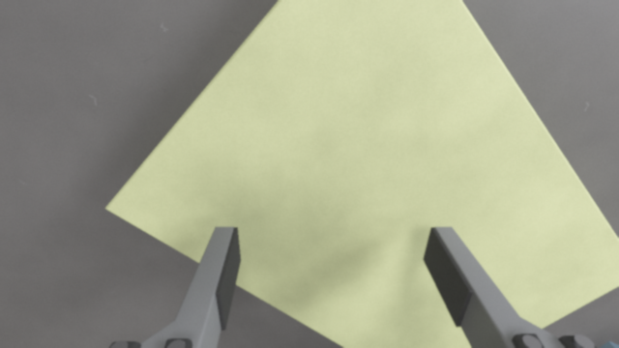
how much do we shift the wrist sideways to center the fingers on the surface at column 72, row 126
left 12.4 cm

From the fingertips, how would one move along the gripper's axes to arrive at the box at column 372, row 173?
right 1.8 cm, up 2.8 cm and forward 1.4 cm

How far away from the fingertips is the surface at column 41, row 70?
15.0 cm

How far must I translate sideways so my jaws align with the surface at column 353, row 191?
right 1.0 cm

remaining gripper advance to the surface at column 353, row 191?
1.4 cm

